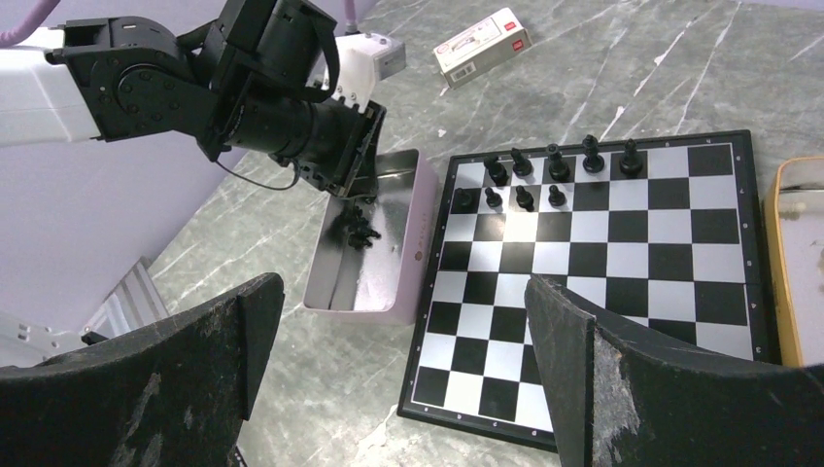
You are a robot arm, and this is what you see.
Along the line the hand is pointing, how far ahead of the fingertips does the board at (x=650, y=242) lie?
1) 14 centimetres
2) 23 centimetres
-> 1) 14 centimetres
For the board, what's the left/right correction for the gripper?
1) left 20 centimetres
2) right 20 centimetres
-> 2) right 20 centimetres
